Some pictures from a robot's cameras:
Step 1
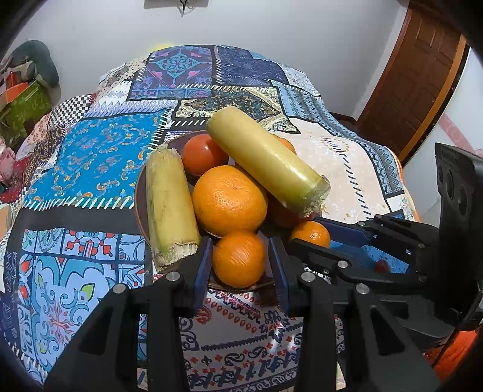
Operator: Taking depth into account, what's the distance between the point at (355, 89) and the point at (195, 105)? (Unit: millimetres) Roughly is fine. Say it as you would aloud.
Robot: Two thousand forty-three millimetres
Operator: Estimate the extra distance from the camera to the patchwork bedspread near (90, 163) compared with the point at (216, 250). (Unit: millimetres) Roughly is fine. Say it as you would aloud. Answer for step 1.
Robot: Fifty-seven millimetres
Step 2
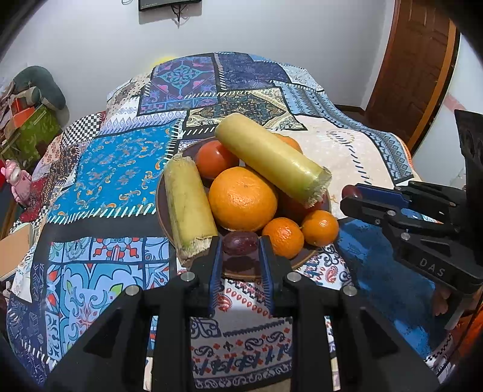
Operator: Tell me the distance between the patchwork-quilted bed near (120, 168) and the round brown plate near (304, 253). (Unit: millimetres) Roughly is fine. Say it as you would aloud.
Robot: Two hundred fifty-seven millimetres
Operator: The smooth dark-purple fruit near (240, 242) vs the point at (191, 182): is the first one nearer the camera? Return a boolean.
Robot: True
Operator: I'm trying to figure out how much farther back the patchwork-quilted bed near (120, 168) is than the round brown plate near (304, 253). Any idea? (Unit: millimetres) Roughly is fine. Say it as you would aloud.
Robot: Sixty-one millimetres
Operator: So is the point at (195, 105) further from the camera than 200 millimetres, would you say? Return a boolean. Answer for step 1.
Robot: True
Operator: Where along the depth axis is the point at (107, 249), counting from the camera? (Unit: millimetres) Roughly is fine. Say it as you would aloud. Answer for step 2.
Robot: One hundred forty-nine millimetres
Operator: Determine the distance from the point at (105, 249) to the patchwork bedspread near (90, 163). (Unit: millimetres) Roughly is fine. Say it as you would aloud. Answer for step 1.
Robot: One hundred twenty-five millimetres
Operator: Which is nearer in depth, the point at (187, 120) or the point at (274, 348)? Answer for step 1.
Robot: The point at (274, 348)
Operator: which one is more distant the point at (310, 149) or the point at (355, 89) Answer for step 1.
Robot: The point at (355, 89)
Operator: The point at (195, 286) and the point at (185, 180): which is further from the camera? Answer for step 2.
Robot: The point at (185, 180)
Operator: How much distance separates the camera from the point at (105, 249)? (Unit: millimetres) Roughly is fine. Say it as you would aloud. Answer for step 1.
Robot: One hundred twenty-six millimetres
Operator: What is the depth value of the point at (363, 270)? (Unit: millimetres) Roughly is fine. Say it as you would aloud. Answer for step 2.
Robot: One hundred fifty-six millimetres
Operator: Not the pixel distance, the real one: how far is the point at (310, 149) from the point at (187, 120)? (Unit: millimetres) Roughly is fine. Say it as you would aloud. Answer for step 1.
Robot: Two hundred two millimetres
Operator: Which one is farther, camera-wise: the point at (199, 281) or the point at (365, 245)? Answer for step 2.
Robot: The point at (365, 245)
